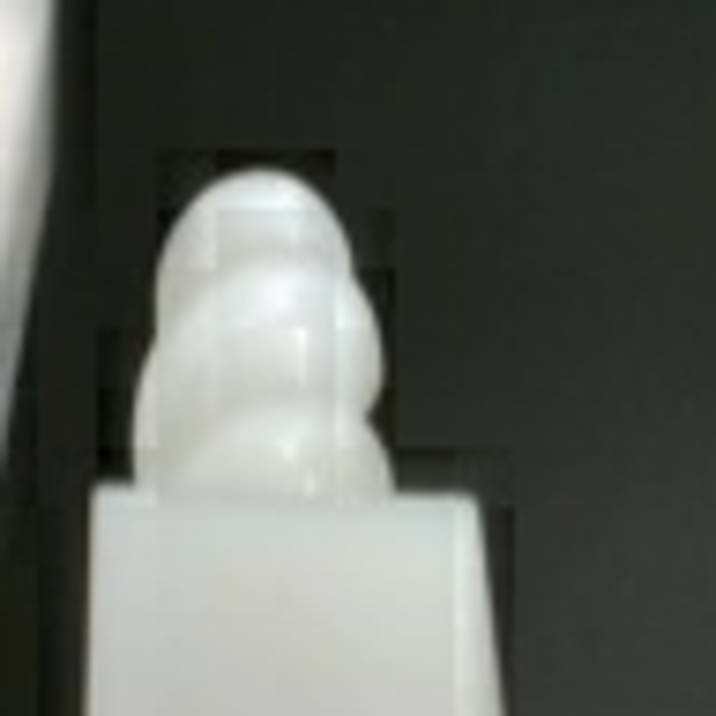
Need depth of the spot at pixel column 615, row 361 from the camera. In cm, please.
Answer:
That's 20.9 centimeters.
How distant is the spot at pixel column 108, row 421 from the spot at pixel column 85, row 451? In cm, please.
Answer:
Best guess: 0.5 centimeters.
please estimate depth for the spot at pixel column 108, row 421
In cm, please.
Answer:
Roughly 18.1 centimeters from the viewpoint.
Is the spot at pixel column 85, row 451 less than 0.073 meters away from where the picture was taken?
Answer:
no
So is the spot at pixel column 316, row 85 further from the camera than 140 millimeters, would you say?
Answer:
yes
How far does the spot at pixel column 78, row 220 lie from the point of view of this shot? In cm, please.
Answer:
That's 19.0 centimeters.
